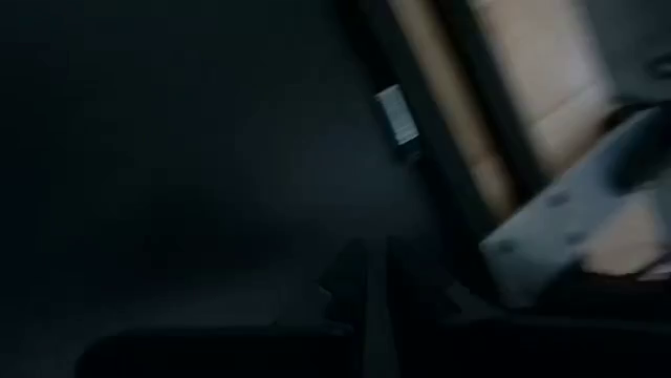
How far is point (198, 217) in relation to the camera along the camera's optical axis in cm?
17.0

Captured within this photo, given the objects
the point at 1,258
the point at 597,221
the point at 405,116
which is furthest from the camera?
the point at 597,221

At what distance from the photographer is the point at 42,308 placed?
0.147 meters

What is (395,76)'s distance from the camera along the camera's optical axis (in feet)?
0.669

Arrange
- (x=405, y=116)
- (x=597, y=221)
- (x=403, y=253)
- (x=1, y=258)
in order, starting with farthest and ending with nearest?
1. (x=597, y=221)
2. (x=405, y=116)
3. (x=1, y=258)
4. (x=403, y=253)

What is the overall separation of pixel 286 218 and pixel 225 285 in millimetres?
46

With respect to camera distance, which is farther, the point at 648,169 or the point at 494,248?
the point at 648,169

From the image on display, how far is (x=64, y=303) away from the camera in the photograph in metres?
0.150

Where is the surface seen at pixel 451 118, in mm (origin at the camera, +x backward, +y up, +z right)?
(-215, 45, 71)

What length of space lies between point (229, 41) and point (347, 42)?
2.67 inches

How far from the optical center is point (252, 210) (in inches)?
7.07

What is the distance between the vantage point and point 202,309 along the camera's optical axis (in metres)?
0.169

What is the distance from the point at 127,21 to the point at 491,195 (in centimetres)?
22.5

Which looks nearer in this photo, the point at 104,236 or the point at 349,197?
the point at 104,236

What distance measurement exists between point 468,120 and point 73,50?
8.54 inches

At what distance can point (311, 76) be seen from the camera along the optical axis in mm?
194

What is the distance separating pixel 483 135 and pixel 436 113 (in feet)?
0.137

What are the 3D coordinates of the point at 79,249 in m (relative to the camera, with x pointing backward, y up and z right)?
(-0.153, -0.027, -0.117)

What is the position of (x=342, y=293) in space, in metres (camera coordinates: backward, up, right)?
(-0.076, -0.023, 0.001)

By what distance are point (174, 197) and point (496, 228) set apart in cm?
18.7

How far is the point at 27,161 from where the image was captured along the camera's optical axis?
14.7 centimetres

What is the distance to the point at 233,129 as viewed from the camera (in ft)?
0.584

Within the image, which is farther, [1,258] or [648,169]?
[648,169]
